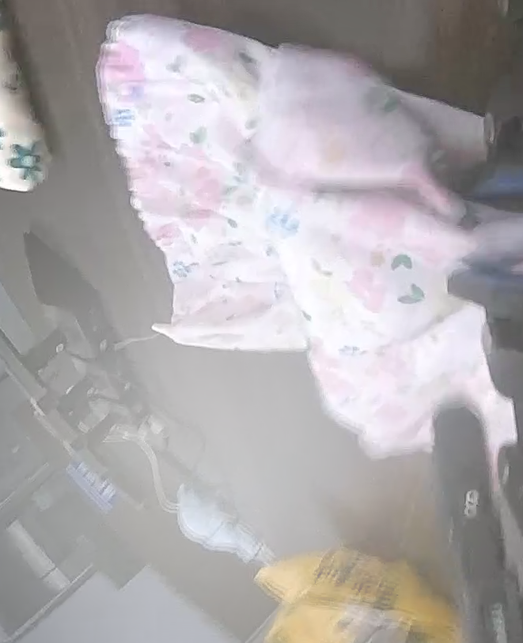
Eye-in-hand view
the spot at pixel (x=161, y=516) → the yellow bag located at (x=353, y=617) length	1.9 m.
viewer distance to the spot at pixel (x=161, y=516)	2.2 m.
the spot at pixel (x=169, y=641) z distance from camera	3.7 m.
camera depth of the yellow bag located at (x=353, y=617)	0.5 m.
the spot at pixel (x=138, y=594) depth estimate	3.9 m.
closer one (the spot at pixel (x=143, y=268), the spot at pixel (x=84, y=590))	The spot at pixel (x=143, y=268).
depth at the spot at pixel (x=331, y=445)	0.4 m.
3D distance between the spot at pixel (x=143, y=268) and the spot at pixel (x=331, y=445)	0.2 m.
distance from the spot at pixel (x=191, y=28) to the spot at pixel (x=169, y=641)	4.3 m.
